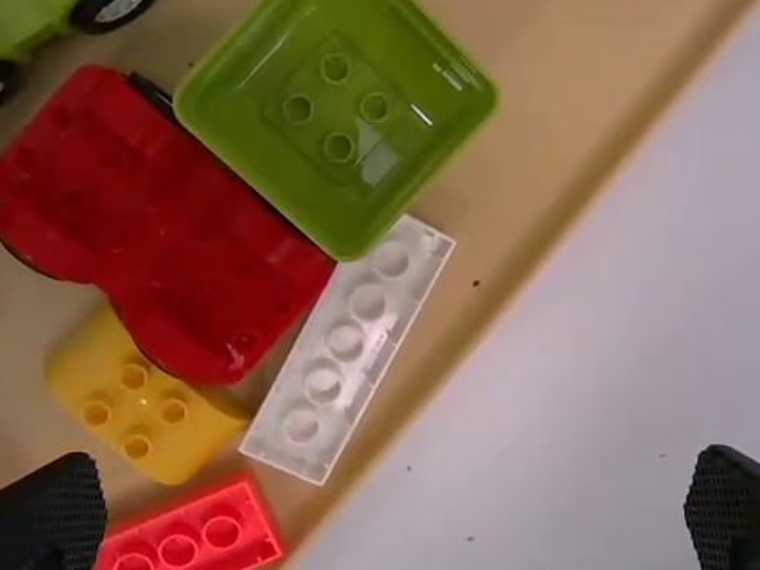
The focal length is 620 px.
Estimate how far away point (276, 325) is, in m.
0.19
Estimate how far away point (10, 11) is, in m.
0.16
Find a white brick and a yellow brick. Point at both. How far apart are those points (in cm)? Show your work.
White brick: at (346, 350), depth ≈ 20.6 cm
Yellow brick: at (139, 403), depth ≈ 19.1 cm
Offset across the image ≈ 6.5 cm
Depth offset = 20.6 − 19.1 = 1.5 cm
Straight-line distance = √(offset across the image² + depth offset²) = √(6.5² + 1.5²) = 6.7 cm
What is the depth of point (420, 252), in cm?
20.5
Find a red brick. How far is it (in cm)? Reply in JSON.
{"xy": [188, 548], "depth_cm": 21.2}
